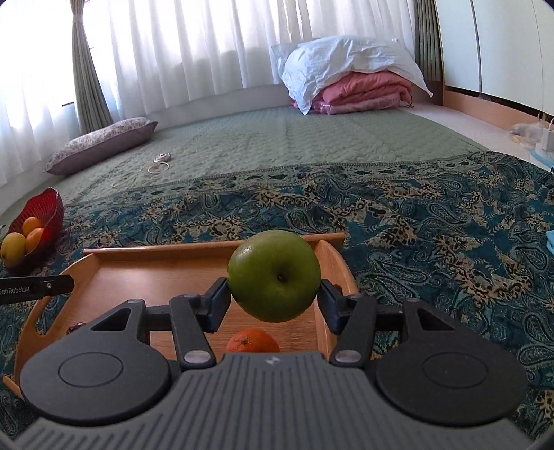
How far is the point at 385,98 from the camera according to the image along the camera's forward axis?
3.491ft

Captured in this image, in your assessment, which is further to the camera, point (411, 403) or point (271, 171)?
point (271, 171)

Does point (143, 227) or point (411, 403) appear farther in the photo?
point (143, 227)

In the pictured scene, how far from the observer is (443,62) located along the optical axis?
1063 mm

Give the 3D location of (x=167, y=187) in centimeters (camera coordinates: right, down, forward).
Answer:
(-24.4, -7.7, 54.7)

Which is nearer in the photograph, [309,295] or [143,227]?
[309,295]

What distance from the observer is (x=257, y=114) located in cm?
132.9

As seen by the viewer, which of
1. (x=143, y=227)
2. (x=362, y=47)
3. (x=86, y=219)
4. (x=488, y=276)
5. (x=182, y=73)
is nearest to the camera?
(x=488, y=276)

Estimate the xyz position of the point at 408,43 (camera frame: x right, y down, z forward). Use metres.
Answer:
(0.832, -1.108, 1.165)

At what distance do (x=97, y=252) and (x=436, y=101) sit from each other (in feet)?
5.666

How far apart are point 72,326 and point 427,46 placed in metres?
1.867

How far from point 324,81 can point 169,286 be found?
1125 mm

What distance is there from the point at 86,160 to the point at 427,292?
4.726ft

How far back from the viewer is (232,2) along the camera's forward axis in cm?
109.1

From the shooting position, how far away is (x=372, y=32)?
1.177 m

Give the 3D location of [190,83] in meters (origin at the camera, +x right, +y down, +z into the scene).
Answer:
(-0.522, -0.847, 1.369)

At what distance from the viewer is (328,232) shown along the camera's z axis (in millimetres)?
334

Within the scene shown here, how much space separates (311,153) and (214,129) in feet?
2.266

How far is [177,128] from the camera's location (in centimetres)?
141.4

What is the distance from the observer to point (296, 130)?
0.880 metres

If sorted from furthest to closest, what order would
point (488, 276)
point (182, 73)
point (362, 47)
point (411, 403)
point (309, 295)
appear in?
1. point (182, 73)
2. point (362, 47)
3. point (488, 276)
4. point (309, 295)
5. point (411, 403)

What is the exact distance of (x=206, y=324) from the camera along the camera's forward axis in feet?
0.297

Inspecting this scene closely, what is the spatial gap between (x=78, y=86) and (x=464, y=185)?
193.2 cm
